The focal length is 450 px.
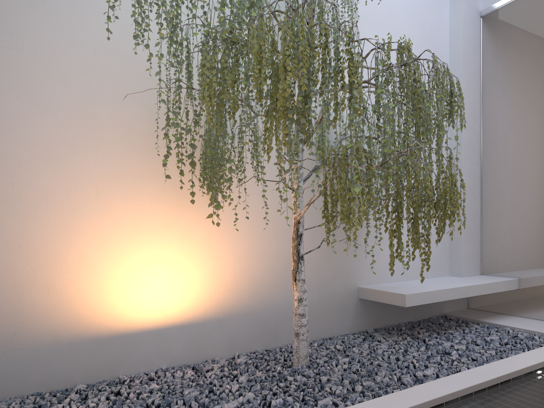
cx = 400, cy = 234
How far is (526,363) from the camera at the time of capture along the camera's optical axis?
2945 millimetres

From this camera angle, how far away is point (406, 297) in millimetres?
3554

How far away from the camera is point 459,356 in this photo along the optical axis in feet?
10.7

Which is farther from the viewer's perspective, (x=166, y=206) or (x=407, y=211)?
(x=166, y=206)

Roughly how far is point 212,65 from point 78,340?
189cm

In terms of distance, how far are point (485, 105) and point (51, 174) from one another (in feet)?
12.4

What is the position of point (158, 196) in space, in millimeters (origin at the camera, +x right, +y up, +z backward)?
(-1647, 257, -3066)

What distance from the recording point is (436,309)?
469 centimetres

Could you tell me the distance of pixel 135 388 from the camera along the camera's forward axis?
2741 mm

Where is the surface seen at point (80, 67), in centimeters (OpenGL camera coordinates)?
(-200, 104, -279)

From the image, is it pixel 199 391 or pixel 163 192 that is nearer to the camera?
pixel 199 391

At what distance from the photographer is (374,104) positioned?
104 inches

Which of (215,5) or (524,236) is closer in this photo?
(215,5)

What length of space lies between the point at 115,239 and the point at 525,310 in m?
3.52

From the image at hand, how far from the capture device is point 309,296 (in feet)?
12.4

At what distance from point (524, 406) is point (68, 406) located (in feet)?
8.03

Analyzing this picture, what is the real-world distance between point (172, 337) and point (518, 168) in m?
3.34

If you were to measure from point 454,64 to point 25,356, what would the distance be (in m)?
4.26

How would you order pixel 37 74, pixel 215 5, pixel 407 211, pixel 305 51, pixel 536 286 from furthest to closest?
pixel 536 286
pixel 215 5
pixel 37 74
pixel 407 211
pixel 305 51

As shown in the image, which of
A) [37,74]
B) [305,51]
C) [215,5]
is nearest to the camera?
[305,51]

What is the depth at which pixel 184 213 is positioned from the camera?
3.17 meters

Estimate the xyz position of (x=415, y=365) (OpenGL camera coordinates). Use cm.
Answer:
(14, -89, -303)

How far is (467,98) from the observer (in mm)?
4680
